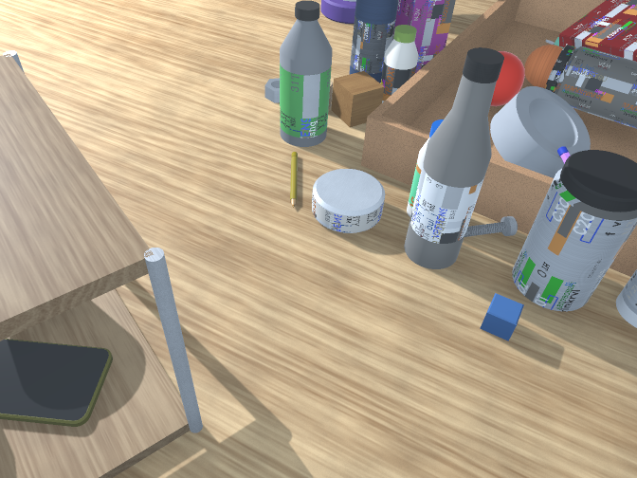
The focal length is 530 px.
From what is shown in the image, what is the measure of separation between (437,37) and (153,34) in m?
0.516

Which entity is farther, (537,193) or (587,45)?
(587,45)

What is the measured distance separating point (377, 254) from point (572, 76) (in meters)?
0.409

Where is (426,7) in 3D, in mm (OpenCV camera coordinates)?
(150, -325, 755)

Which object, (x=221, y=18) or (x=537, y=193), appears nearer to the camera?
(x=537, y=193)

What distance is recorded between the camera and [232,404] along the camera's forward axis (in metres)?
0.464

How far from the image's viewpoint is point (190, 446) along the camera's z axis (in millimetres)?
435

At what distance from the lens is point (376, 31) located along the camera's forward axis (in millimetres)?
771

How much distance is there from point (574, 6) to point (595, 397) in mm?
798

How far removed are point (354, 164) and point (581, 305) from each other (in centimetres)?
32.2

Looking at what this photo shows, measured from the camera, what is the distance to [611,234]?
1.551ft

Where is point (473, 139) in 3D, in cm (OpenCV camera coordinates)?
(13.8, -8.8, 48.2)

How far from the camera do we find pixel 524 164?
0.673m

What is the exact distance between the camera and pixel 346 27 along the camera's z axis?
3.370ft

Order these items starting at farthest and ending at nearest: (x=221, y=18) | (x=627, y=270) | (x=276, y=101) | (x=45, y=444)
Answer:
1. (x=221, y=18)
2. (x=276, y=101)
3. (x=627, y=270)
4. (x=45, y=444)

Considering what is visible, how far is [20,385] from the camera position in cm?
44.2

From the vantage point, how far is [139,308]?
20.91 inches
